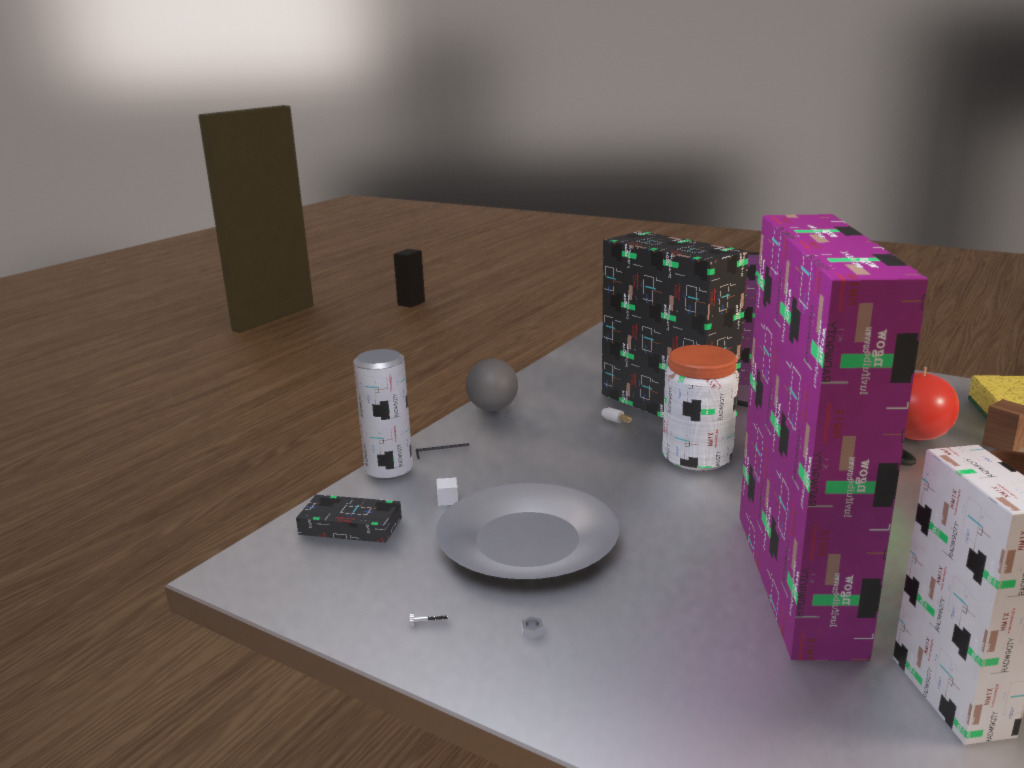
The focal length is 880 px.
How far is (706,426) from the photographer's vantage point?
0.921 m

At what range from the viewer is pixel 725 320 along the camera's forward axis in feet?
3.303

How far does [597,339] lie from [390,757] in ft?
2.695

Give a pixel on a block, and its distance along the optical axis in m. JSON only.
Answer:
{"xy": [1004, 426], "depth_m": 0.960}

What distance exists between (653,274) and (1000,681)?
0.584 m

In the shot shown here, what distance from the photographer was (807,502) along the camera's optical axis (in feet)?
2.002

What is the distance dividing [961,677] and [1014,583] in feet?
0.274

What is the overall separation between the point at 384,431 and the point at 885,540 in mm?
505

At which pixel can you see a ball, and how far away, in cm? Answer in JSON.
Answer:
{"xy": [491, 385], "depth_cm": 107.2}

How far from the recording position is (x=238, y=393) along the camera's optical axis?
3149mm

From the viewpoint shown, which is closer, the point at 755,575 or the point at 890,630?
the point at 890,630

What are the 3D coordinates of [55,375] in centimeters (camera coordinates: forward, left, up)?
(337.8, 176.1, 3.3)

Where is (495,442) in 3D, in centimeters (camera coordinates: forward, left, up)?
(102.7, 1.9, -6.9)

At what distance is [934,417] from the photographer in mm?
958

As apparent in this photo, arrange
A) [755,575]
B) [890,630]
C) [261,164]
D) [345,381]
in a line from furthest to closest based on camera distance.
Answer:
1. [261,164]
2. [345,381]
3. [755,575]
4. [890,630]

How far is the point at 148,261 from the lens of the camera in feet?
16.779

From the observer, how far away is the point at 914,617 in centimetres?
62.4

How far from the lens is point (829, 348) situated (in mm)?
567

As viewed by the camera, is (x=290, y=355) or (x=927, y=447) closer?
(x=927, y=447)
